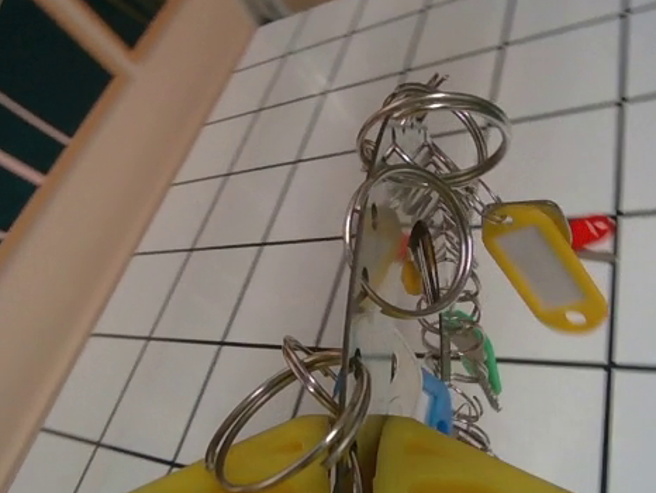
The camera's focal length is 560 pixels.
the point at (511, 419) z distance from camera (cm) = 30.6
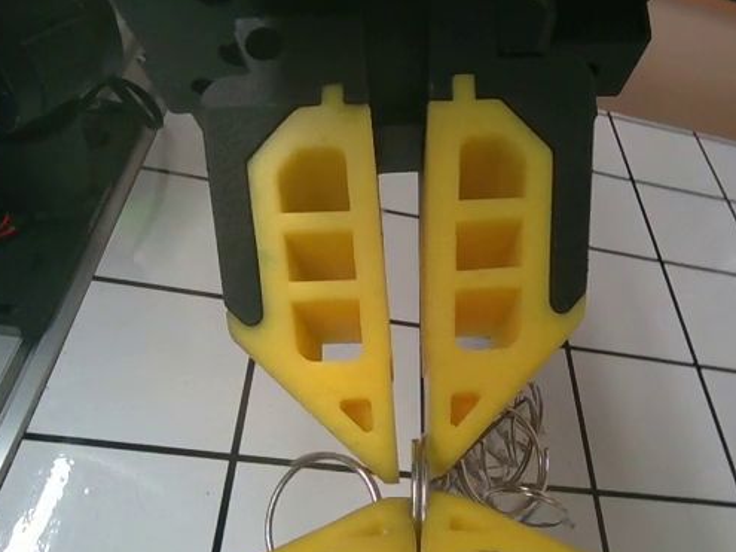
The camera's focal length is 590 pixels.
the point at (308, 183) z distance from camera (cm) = 10.0
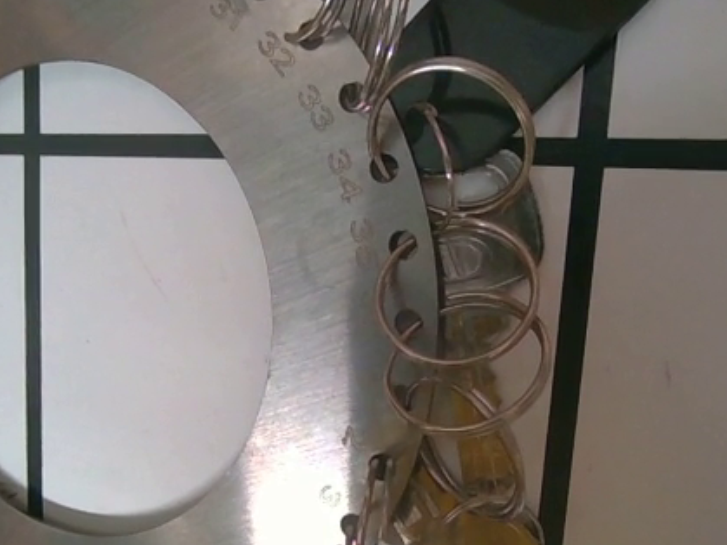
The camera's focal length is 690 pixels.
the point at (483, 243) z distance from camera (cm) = 10.2
